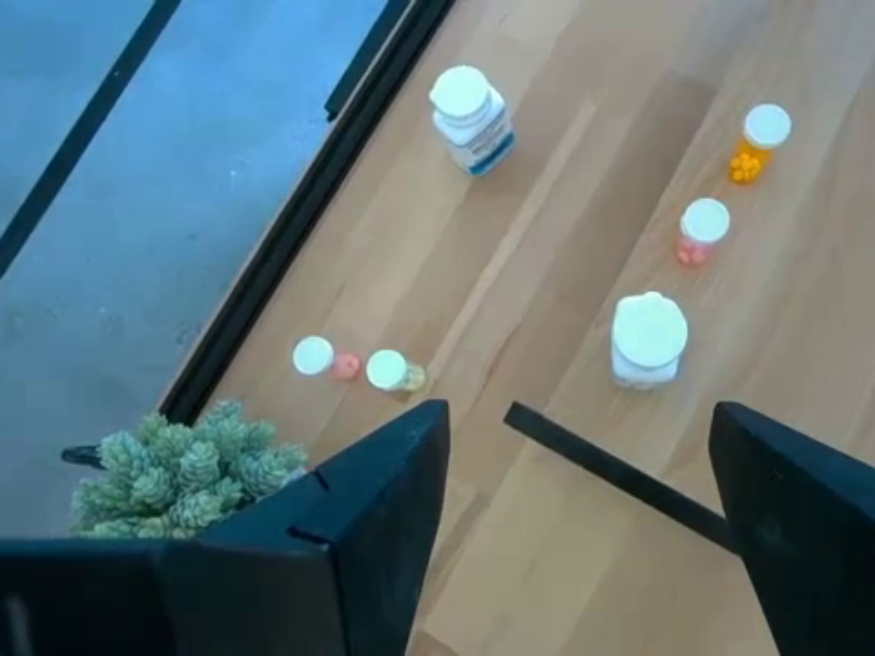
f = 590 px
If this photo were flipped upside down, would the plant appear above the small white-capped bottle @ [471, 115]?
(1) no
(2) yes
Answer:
2
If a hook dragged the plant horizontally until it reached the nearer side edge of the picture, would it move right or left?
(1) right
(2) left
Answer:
2
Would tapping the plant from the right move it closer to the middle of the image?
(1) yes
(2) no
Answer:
2
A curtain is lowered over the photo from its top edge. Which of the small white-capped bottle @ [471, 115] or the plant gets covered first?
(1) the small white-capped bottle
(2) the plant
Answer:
1
